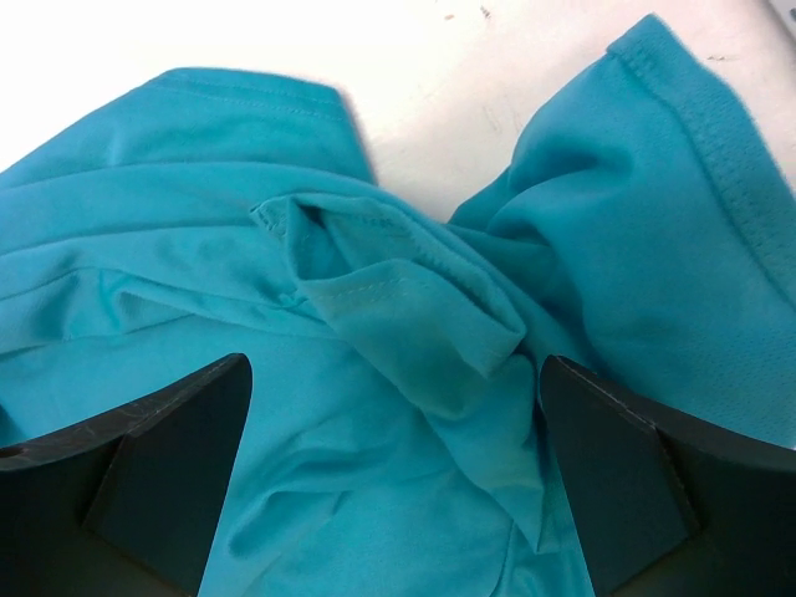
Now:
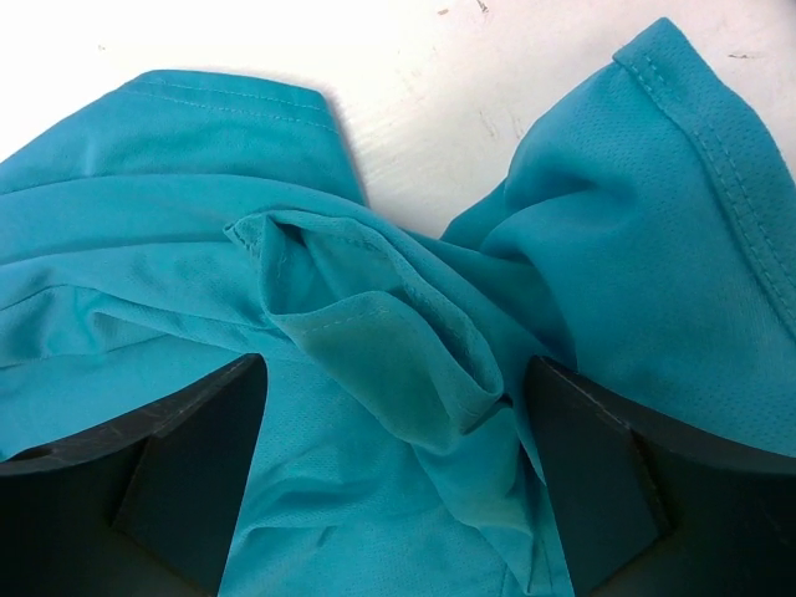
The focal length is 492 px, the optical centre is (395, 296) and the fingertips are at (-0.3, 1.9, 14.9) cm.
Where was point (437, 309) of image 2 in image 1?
[455, 271]
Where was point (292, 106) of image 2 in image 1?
[310, 101]
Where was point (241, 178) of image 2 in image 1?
[263, 165]
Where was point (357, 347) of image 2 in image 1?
[376, 314]
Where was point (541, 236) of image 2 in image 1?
[548, 207]
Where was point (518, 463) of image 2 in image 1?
[531, 418]
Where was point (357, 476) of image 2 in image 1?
[372, 444]
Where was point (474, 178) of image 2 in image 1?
[479, 168]
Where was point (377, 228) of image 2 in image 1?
[395, 204]
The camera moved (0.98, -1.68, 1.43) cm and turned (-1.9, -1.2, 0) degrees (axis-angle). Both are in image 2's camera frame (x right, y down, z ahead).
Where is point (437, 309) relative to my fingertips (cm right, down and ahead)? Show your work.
Same point in image 1: (455, 271)
Lens distortion: small
With the camera's turn undone = (455, 271) rotated by (1.9, 1.2, 0) degrees = (466, 255)
Parallax in y = 255 - 309 = -54 px
Pixels from centre = 255 - 296 = -41 px
Depth = (focal length × move down - pixels from centre × move ahead) / parallax = (492 × (-1.68) - (-41) × 1.43) / (-54) = (-826.56 - (-58.63)) / (-54) = -767.93 / (-54) = 14.2 cm
Right of the camera = (x - centre x) × depth / focal length = (437 - 395) × 14.2 / 492 = 1.2 cm
Down from the camera = (y - centre y) × depth / focal length = (309 - 296) × 14.2 / 492 = 0.4 cm
Offset = (right, down, depth) - fingertips = (1.2, 0.4, 14.2) - (-0.3, 1.9, 14.9) = (1.5, -1.5, -0.7) cm
Would closing now pinch that exact spot? maybe
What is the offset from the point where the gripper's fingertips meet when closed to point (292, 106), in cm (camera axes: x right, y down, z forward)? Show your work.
Same point in image 1: (310, 101)
Lens distortion: small
With the camera's turn undone = (310, 101) rotated by (1.9, 1.2, 0) degrees = (319, 83)
Parallax in x = 319 - 292 = 27 px
Pixels from centre = 319 - 395 = -76 px
Depth = (focal length × move right - pixels from centre × move ahead) / parallax = (492 × 0.98 - (-76) × 1.43) / 27 = (482.16 - (-108.68)) / 27 = 590.84 / 27 = 21.9 cm
Right of the camera = (x - centre x) × depth / focal length = (292 - 395) × 21.9 / 492 = -4.6 cm
Down from the camera = (y - centre y) × depth / focal length = (106 - 296) × 21.9 / 492 = -8.5 cm
Offset = (right, down, depth) - fingertips = (-4.6, -8.5, 21.9) - (-0.3, 1.9, 14.9) = (-4.3, -10.4, 7.0) cm
Would closing now pinch that exact spot? no
